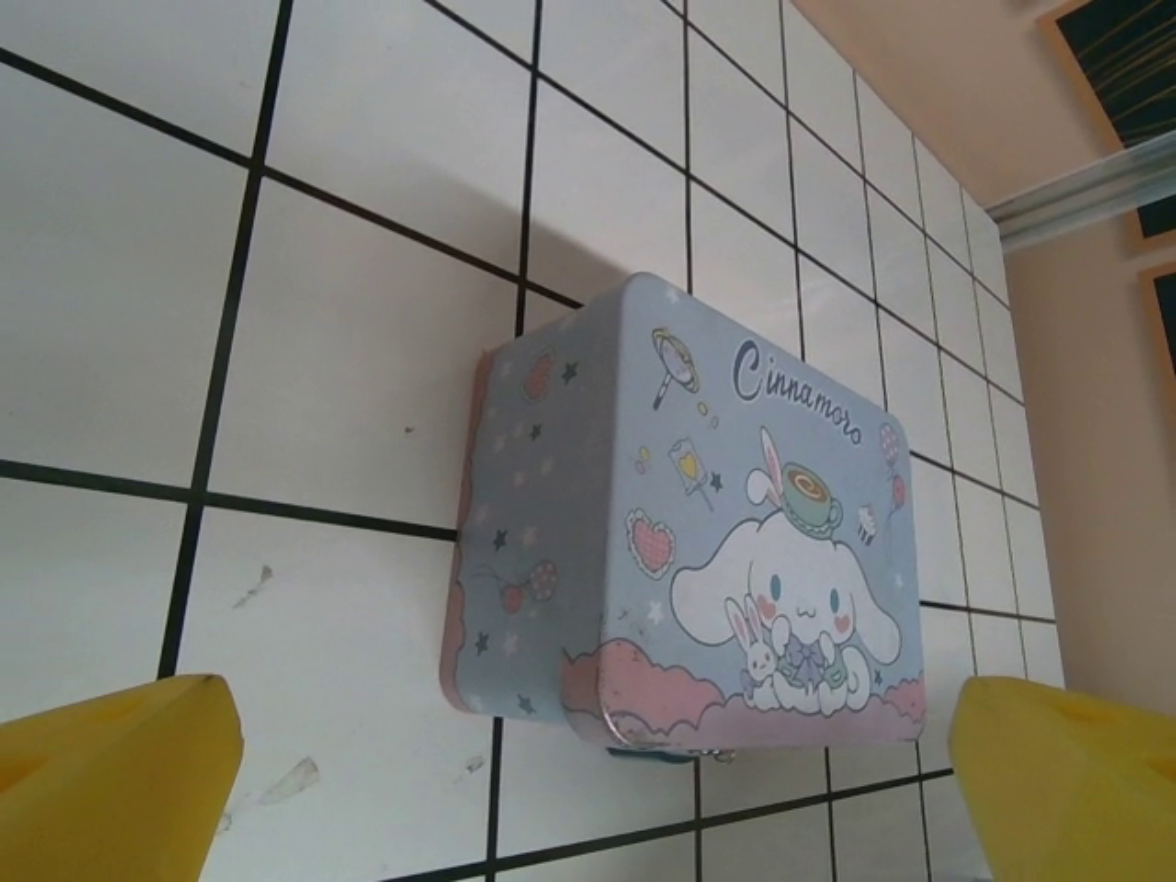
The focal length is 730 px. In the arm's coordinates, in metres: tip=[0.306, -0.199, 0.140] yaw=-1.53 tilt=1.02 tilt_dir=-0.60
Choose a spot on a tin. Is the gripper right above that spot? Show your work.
Tin: pixel (735, 515)
Where the gripper would land: (236, 684)
Gap right in the image ~ 0.110 m
Gap up in the image ~ 0.048 m
Image right, in the arm's axes = (cos(yaw), sin(yaw)) = (cos(-1.53), sin(-1.53)) = (0.041, -0.999)
Image up, in the arm's axes = (-sin(yaw), cos(yaw)) = (0.999, 0.041)
Move = gap right * image right + gap up * image up = 0.110 * (0.041, -0.999) + 0.048 * (0.999, 0.041) = (0.052, -0.108) m
Goal = tip + move = (0.306, -0.199) + (0.052, -0.108) = (0.358, -0.307) m
Length of the move = sqrt(0.052**2 + (-0.108)**2) = 0.120 m
Lined up (within 0.02 m)? 0.120 >= 0.02, so no
